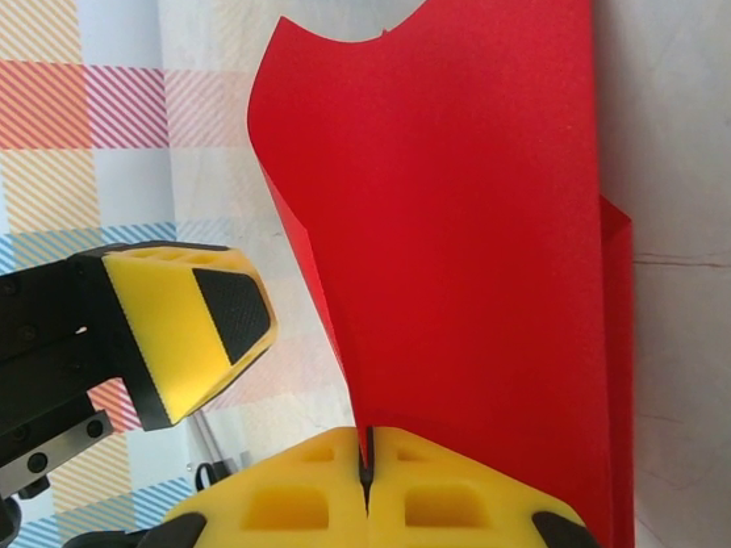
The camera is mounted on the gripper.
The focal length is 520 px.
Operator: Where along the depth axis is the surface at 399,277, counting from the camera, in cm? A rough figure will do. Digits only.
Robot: 12
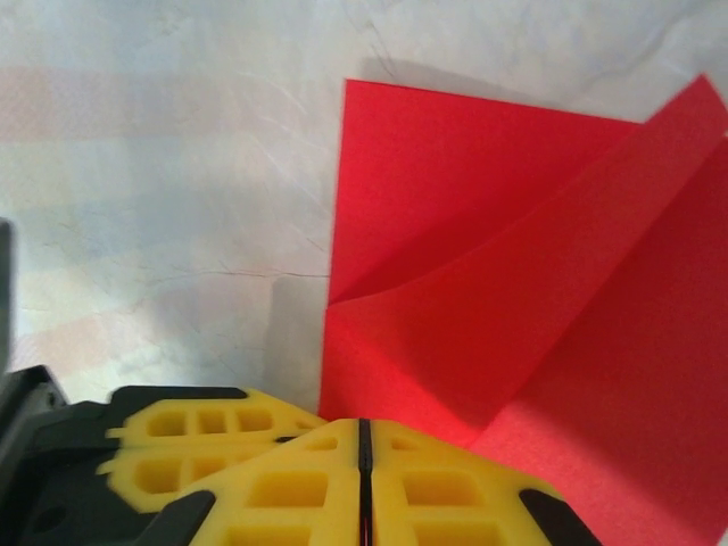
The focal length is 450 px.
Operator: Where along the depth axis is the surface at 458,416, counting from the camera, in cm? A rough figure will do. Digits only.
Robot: 10
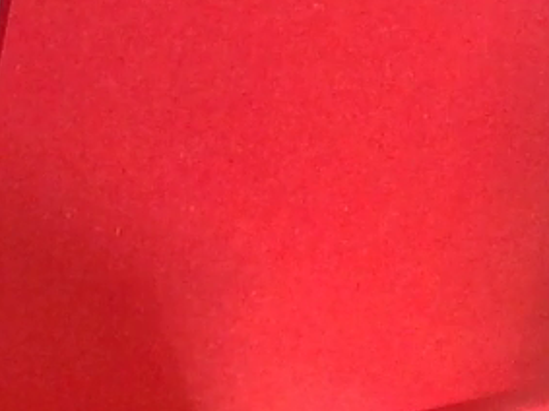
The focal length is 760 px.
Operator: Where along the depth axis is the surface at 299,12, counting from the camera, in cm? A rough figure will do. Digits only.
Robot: 8
